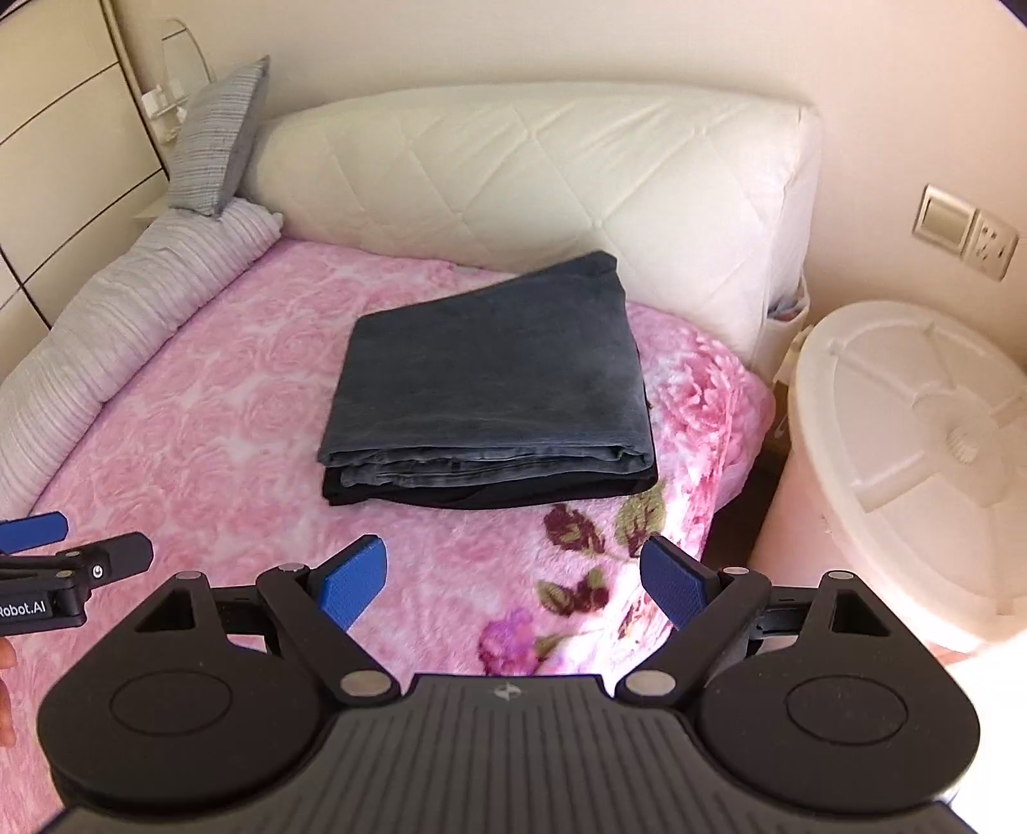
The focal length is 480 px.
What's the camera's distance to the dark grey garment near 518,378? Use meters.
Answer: 0.439 m
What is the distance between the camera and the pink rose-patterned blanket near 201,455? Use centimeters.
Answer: 58.1 cm
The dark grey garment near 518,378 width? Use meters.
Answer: 0.303 m
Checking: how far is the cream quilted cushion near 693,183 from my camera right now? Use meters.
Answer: 0.441 m
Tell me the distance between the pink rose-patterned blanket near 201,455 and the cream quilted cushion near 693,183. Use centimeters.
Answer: 71.7 cm
